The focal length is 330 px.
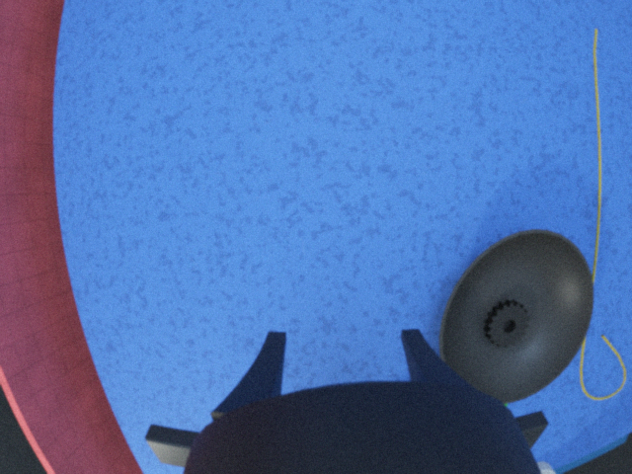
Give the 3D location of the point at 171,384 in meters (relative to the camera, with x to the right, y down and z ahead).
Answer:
(-0.155, 0.158, 0.304)

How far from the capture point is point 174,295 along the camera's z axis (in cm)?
28.9

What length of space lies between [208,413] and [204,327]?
105mm

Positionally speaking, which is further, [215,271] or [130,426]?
[130,426]

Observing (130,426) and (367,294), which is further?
(130,426)

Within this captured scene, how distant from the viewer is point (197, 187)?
10.78 inches

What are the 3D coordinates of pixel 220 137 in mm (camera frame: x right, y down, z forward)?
(-82, -86, 267)

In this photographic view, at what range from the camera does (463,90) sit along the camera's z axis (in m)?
0.245

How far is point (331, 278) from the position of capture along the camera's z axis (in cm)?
27.5

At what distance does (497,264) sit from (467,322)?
59 mm

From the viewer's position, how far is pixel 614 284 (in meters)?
0.253

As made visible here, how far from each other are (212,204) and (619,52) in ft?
1.575

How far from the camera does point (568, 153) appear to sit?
243mm

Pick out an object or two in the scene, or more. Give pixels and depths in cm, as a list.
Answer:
- bowl [549, 304]: 25.6 cm
- gear [513, 327]: 25.5 cm

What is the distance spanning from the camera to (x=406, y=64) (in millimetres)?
247

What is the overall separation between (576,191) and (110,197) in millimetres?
460

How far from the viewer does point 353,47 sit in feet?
0.814

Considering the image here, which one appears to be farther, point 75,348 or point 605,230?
point 75,348
